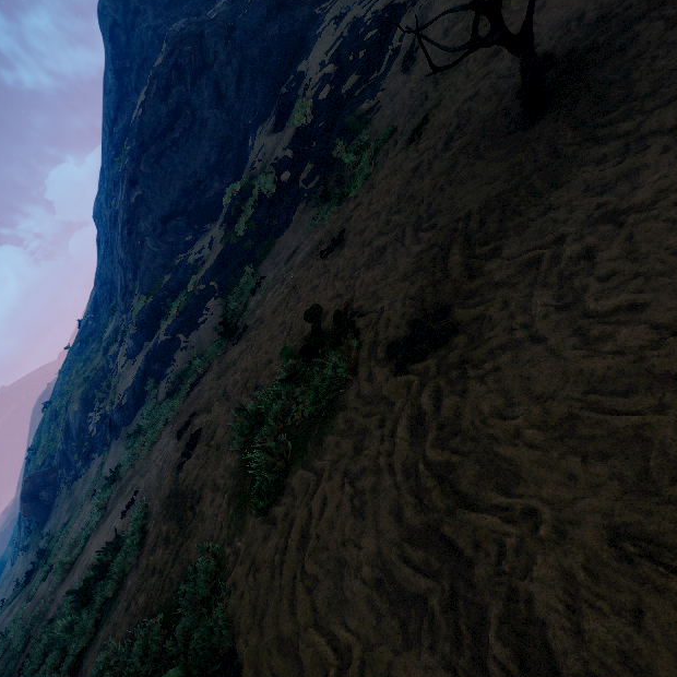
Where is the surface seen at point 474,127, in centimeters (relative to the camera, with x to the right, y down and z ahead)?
(197, -307, 509)

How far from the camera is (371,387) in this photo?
3481 mm

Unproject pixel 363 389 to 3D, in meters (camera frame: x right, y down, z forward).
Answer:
(0.25, 0.52, 3.59)

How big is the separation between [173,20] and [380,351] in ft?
115

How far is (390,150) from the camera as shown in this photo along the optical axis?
8120mm

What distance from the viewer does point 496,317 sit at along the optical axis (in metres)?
2.69

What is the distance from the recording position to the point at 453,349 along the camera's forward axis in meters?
2.87

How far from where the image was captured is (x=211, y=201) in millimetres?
19721

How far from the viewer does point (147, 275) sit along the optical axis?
20.7 m

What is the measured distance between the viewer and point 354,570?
2444mm

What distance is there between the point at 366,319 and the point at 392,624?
3018 mm

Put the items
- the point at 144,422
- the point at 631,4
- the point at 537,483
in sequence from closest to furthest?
the point at 537,483 < the point at 631,4 < the point at 144,422

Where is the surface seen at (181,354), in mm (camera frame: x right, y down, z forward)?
(-6954, 699, 15430)

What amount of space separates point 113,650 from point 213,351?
25.5ft

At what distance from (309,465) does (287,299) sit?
16.7 feet

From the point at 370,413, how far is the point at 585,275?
1.98 metres

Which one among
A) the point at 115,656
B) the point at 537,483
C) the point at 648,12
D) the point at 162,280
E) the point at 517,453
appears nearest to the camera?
the point at 537,483

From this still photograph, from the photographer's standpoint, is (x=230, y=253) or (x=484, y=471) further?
(x=230, y=253)

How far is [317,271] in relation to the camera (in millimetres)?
7453

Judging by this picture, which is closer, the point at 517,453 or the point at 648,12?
the point at 517,453

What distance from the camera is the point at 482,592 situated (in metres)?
1.75

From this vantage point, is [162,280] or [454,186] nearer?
[454,186]

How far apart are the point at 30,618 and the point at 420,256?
16.2 metres
